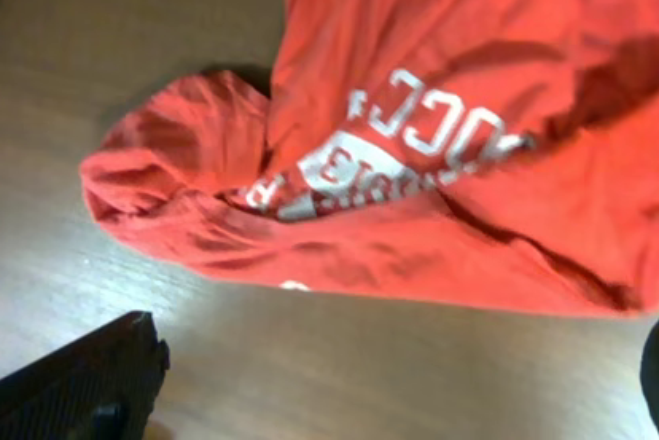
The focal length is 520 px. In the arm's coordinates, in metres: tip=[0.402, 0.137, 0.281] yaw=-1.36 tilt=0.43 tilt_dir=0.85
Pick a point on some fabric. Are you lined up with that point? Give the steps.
Fabric: pixel (495, 153)
Going straight down, the gripper lands at: (507, 171)
Gap right in the picture ≈ -0.009 m
Gap up in the picture ≈ 0.010 m
Picture right, in the arm's axes = (cos(yaw), sin(yaw)) = (cos(-1.36), sin(-1.36)) = (0.209, -0.978)
Picture up, in the arm's axes = (-sin(yaw), cos(yaw)) = (0.978, 0.209)
Move = gap right × picture right + gap up × picture up = -0.009 × (0.209, -0.978) + 0.010 × (0.978, 0.209) = (0.008, 0.011) m
Goal = tip + move = (0.402, 0.137) + (0.008, 0.011) = (0.410, 0.148) m
Length of the move = √(0.008² + 0.011²) = 0.014 m
Lined up (within 0.02 m)? 0.014 < 0.02, so yes
